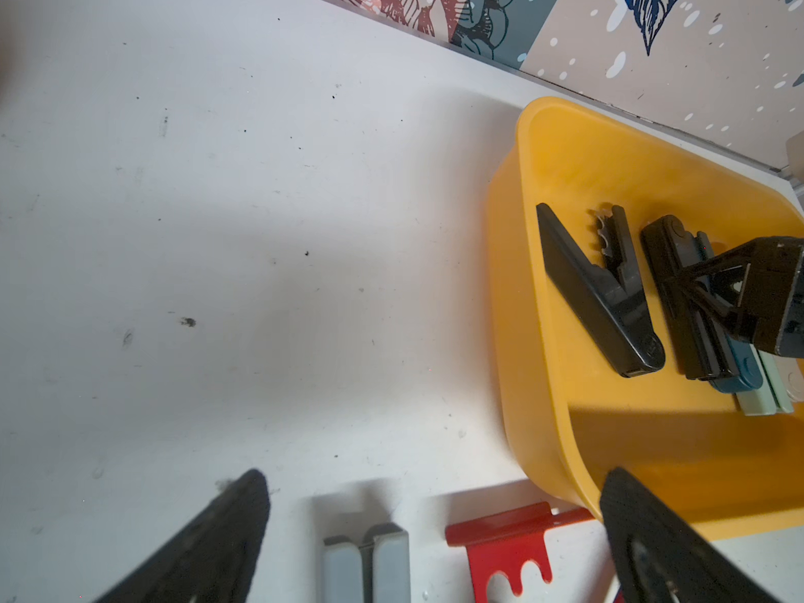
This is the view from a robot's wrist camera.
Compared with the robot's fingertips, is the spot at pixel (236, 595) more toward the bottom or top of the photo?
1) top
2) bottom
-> 2
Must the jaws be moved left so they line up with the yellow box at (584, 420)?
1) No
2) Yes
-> 1
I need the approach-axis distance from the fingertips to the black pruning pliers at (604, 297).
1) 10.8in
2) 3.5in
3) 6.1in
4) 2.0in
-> 3
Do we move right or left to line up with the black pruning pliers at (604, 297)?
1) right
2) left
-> 1
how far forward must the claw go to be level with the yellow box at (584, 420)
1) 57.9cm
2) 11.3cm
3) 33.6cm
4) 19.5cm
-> 2
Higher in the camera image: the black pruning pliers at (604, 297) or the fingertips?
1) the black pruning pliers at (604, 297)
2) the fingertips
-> 1
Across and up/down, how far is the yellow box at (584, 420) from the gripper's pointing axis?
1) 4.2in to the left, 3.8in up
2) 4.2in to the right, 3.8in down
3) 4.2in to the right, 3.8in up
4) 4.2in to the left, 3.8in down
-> 2
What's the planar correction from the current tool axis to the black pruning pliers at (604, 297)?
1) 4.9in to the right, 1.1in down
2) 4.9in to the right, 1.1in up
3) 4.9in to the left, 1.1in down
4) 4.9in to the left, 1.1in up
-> 1
